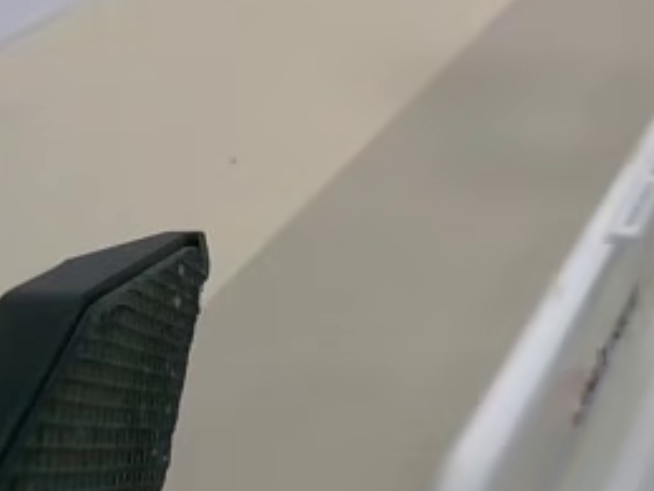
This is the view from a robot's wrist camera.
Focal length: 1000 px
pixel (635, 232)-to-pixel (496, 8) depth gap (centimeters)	42.2
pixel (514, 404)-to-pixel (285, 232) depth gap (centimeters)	27.7
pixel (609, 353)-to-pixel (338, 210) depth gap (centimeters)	23.7
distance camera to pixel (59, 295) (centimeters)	8.1
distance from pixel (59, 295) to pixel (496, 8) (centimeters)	57.3
